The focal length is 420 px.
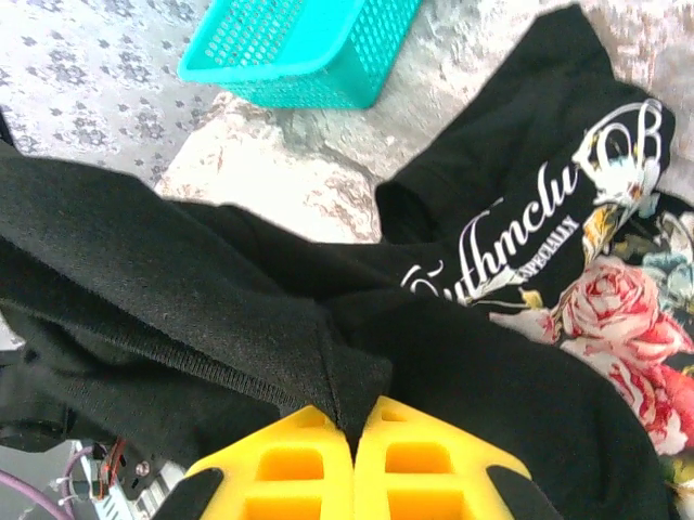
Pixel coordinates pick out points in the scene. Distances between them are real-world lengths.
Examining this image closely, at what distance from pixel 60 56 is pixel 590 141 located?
64.2 centimetres

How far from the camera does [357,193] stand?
42.5cm

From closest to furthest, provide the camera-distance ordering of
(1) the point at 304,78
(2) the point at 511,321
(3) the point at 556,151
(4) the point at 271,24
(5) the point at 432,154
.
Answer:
(2) the point at 511,321, (3) the point at 556,151, (5) the point at 432,154, (1) the point at 304,78, (4) the point at 271,24

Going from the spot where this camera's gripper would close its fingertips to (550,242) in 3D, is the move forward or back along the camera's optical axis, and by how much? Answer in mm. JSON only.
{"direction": "forward", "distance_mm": 159}

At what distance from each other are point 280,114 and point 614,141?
40.1 cm

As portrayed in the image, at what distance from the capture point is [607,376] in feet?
0.82

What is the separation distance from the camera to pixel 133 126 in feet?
2.14

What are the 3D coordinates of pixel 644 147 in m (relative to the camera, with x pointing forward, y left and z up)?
(0.250, -0.177, 0.067)

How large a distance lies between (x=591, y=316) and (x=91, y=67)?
0.68m

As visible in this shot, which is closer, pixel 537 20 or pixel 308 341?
pixel 308 341

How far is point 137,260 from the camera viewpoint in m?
0.08

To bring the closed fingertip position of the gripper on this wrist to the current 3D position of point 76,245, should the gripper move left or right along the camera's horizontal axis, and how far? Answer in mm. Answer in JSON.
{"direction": "left", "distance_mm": 53}

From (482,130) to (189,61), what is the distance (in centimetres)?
36.9

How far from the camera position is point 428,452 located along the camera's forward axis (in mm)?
71

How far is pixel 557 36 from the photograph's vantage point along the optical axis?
13.61 inches

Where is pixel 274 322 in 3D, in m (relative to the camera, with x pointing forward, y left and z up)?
(0.086, 0.015, -0.012)

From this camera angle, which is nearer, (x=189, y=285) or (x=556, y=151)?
(x=189, y=285)

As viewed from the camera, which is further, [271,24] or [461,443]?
[271,24]

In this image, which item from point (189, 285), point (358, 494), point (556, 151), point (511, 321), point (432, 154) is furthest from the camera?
point (432, 154)

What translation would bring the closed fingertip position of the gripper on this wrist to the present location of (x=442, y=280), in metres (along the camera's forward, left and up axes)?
(0.190, -0.062, 0.022)

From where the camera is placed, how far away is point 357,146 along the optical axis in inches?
17.69

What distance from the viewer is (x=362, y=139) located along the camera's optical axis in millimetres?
449

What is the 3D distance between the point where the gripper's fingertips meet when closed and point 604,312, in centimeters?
22.5

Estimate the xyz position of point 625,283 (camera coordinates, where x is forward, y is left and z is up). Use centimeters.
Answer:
(25.9, -17.1, -1.4)

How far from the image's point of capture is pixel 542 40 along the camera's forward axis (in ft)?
1.15

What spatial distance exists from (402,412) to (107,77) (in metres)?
0.70
